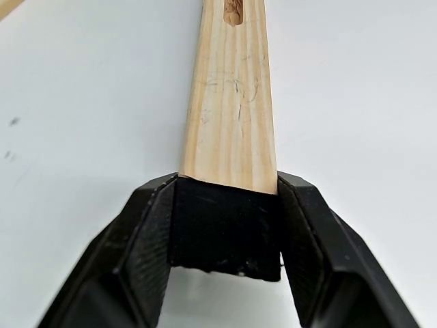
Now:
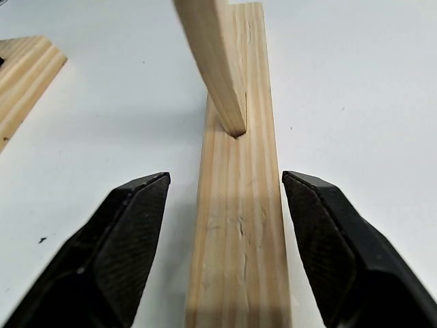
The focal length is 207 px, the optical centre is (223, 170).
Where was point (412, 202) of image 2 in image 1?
[351, 161]
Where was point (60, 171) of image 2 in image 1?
[25, 82]
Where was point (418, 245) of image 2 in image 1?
[349, 194]
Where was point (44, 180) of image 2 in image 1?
[6, 88]
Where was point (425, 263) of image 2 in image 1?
[351, 208]
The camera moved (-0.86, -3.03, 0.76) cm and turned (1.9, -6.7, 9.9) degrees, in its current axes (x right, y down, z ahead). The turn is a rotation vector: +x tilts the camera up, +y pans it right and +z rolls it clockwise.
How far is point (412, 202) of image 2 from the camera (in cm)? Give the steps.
Match in image 1: (351, 161)
Lens distortion: small
Corrected for the turn = (351, 161) rotated by (-1.9, 6.7, -9.9) degrees = (383, 142)
Parallax in y = 142 - 202 = -60 px
Pixels from centre = 142 - 170 = -28 px
Depth = (focal length * move down - pixels from centre * move ahead) / parallax = (207 * (-3.03) - (-28) * 0.76) / (-60) = (-627.21 - (-21.28)) / (-60) = -605.93 / (-60) = 10.1 cm
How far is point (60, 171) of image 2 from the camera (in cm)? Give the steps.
Match in image 1: (25, 82)
Lens distortion: small
Corrected for the turn = (25, 82) rotated by (-1.9, 6.7, -9.9) degrees = (59, 127)
Parallax in y = 127 - 171 = -44 px
Pixels from centre = 127 - 170 = -43 px
Depth = (focal length * move down - pixels from centre * move ahead) / parallax = (207 * (-3.03) - (-43) * 0.76) / (-44) = (-627.21 - (-32.68)) / (-44) = -594.53 / (-44) = 13.5 cm
